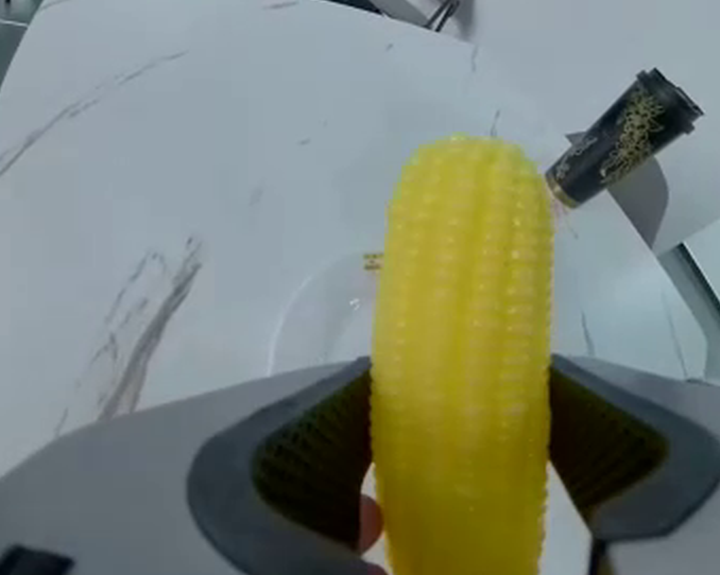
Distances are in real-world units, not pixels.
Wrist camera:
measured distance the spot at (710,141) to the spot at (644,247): 88cm
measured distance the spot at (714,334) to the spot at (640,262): 377cm
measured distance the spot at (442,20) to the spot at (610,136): 145cm
